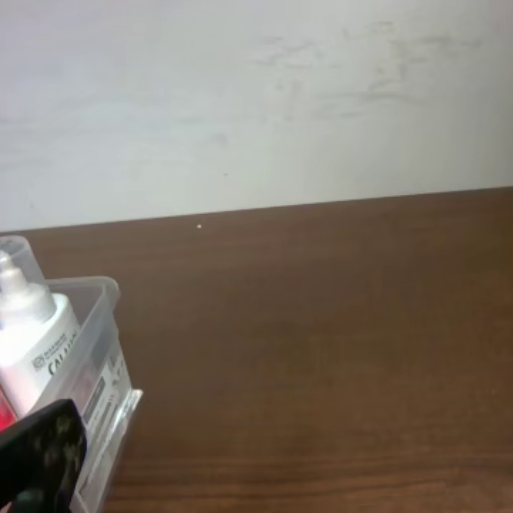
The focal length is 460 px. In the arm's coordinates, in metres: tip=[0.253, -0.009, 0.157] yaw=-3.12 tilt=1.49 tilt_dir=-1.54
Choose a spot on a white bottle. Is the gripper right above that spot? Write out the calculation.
White bottle: pixel (34, 335)
Where the gripper would land: below the image
Offset right in the image ~ -0.151 m
Offset up in the image ~ 0.127 m
Image right, in the arm's axes = (cos(yaw), sin(yaw)) = (cos(-3.12), sin(-3.12)) = (-1.000, -0.022)
Image up, in the arm's axes = (-sin(yaw), cos(yaw)) = (0.022, -1.000)
Move = offset right * image right + offset up * image up = -0.151 * (-1.000, -0.022) + 0.127 * (0.022, -1.000) = (0.154, -0.124) m
New position = tip + move = (0.253, -0.009) + (0.154, -0.124) = (0.407, -0.133) m
Length of the move = sqrt(0.154**2 + (-0.124)**2) = 0.198 m
Lined up (within 0.02 m)? 0.198 >= 0.02, so no
